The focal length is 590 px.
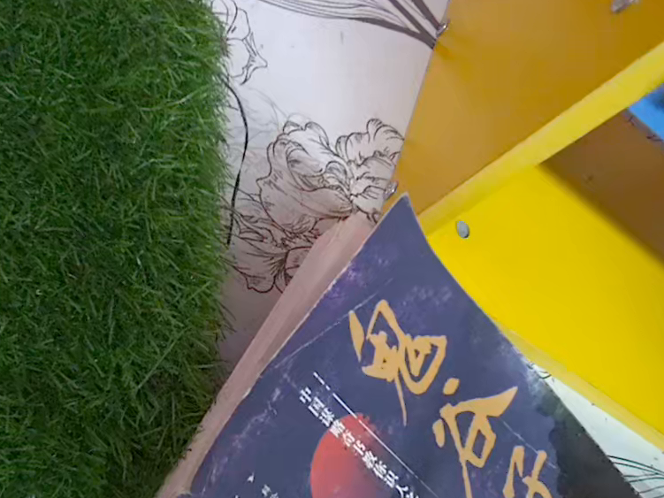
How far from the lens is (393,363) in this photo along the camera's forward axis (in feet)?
0.731

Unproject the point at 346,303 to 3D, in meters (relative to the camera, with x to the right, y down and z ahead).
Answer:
(0.003, 0.019, 0.212)

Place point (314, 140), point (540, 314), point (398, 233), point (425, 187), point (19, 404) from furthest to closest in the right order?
1. point (540, 314)
2. point (314, 140)
3. point (425, 187)
4. point (398, 233)
5. point (19, 404)

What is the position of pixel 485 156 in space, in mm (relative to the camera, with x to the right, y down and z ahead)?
(60, -34, 259)

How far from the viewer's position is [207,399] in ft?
0.674

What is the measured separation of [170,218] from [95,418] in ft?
0.243

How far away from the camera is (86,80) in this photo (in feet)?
0.751

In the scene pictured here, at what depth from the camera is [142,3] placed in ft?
0.813

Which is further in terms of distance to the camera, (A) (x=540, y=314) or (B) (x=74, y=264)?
(A) (x=540, y=314)

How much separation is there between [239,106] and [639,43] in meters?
0.173

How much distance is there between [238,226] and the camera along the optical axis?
0.279m

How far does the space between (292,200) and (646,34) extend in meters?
0.155

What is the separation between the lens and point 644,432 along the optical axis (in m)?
0.369

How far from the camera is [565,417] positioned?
0.261 metres

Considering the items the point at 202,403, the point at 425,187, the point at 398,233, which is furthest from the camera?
the point at 425,187

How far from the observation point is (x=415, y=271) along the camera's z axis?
0.758 feet

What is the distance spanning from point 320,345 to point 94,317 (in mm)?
80

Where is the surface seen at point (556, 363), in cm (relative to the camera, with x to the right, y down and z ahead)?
(12.1, 6.1, 34.4)

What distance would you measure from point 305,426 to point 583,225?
26.4cm

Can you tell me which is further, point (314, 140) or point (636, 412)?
point (636, 412)

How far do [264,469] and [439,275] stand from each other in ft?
0.323

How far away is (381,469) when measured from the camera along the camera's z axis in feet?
0.695

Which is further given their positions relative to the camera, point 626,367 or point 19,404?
point 626,367
